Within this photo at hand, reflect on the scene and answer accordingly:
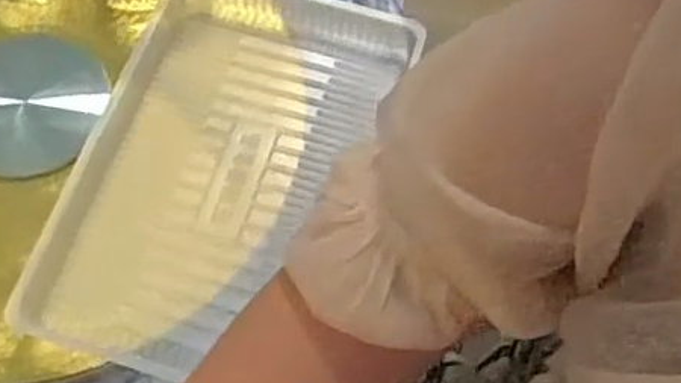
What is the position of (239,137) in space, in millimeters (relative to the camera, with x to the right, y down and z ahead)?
(-58, -32, 493)

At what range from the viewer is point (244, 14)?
53.5 centimetres

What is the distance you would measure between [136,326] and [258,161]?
113mm

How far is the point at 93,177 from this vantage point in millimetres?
457

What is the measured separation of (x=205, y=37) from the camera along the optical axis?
1.725 ft

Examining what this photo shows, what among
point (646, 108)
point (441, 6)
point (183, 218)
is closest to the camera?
point (646, 108)

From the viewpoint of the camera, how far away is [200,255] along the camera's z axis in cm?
45.5

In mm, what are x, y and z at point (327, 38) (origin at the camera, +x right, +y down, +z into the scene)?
(-8, -96, 535)

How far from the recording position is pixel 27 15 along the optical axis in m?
0.538

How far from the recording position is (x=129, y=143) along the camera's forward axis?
474 mm

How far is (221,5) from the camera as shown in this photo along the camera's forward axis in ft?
1.756

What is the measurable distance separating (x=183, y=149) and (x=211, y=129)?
0.072ft

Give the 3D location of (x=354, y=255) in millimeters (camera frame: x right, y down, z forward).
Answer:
(5, 23, 313)

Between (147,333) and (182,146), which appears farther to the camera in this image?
(182,146)

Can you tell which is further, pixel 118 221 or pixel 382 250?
pixel 118 221

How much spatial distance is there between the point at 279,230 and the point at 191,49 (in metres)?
0.132

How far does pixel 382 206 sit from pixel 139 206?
0.187 metres

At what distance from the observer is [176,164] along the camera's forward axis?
474 millimetres

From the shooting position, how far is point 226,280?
45.2cm

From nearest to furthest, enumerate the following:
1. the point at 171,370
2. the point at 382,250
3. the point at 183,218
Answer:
the point at 382,250
the point at 171,370
the point at 183,218

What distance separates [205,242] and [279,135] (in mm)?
79

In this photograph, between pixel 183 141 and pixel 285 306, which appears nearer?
pixel 285 306
